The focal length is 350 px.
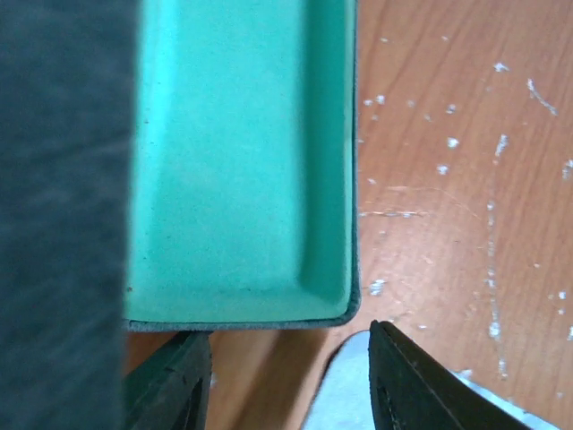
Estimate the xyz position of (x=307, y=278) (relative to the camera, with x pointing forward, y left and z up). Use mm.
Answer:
(101, -7, -18)

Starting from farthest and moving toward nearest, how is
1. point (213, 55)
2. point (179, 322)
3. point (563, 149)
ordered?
point (563, 149)
point (213, 55)
point (179, 322)

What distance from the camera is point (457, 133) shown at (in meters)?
0.136

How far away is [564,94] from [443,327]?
12.3cm

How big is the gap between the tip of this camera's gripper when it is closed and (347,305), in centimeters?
1.9

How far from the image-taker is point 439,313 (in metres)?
0.123

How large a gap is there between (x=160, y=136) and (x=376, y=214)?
73 millimetres

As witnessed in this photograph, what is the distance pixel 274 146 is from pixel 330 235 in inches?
1.26

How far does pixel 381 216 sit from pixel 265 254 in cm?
4.5

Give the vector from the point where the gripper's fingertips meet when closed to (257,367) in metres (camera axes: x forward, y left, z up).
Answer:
(0.007, 0.009, -0.009)

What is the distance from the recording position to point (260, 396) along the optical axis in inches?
3.98

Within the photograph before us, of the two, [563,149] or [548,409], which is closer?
[548,409]

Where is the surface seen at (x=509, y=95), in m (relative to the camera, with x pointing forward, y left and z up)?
(0.147, -0.096, 0.051)

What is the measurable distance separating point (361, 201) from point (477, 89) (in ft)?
0.243

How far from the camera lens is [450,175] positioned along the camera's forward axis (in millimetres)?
132

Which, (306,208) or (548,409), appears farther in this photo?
(548,409)

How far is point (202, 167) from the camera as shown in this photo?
10.2cm

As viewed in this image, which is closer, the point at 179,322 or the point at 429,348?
the point at 179,322

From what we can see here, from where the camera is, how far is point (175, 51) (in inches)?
4.09

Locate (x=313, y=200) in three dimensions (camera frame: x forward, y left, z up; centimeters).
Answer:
(10.8, -0.9, 0.5)

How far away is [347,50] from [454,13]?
0.065 m

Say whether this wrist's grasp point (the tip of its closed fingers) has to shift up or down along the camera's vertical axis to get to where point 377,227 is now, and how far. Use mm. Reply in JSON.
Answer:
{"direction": "up", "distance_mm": 31}

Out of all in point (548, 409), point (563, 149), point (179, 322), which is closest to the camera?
point (179, 322)

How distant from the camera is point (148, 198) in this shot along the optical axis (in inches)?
3.81

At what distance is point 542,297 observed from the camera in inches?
5.44

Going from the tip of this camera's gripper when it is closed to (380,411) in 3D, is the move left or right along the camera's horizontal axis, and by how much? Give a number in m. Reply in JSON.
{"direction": "right", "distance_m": 0.023}

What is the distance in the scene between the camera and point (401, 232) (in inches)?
4.82
